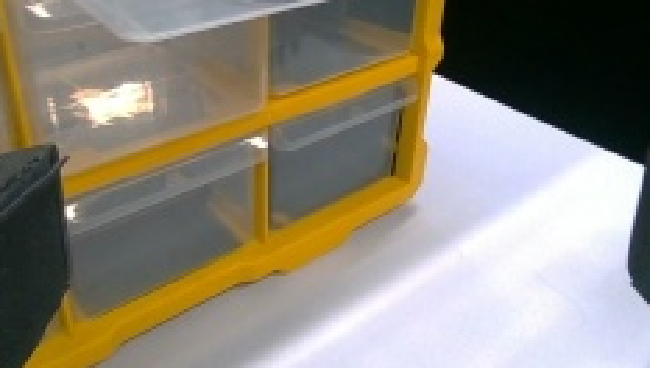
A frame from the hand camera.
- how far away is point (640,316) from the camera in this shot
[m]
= 0.377
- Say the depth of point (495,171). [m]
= 0.499
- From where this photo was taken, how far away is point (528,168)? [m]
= 0.504
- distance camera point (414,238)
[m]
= 0.423
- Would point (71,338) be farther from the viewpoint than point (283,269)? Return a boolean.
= False
